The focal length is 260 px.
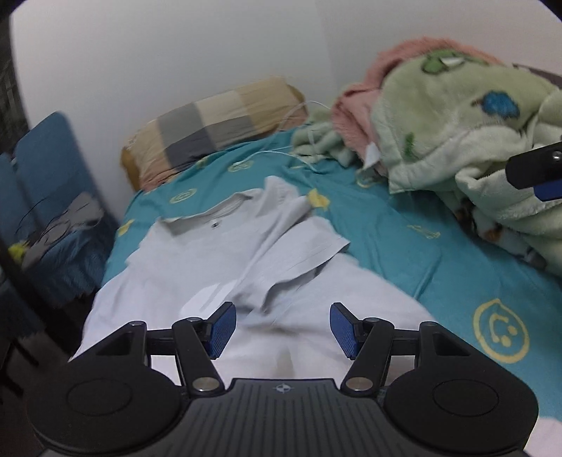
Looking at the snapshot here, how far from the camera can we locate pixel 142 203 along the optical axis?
27.30 inches

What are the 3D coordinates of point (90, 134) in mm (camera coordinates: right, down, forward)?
(-884, -509, 870)

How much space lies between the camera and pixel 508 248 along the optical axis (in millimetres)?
247

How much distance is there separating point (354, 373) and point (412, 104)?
38.7 cm

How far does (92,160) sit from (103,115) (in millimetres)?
215

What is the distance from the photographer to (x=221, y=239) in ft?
1.346

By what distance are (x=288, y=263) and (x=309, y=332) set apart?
0.088 m

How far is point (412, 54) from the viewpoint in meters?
0.362

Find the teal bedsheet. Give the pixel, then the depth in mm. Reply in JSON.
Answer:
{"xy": [404, 246], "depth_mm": 316}

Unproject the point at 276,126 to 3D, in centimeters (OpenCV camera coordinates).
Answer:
(-2.7, -44.0, 89.7)

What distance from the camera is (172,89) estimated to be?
36.44 inches

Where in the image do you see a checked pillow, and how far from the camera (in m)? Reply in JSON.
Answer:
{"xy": [211, 130], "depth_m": 0.839}

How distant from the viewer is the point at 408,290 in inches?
9.89

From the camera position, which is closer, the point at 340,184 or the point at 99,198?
the point at 340,184

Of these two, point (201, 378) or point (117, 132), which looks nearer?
point (201, 378)

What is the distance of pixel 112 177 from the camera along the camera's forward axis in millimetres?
1002

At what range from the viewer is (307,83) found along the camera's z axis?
3.685 feet

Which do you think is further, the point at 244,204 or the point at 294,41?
the point at 294,41

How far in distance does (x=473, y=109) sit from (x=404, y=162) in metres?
0.142
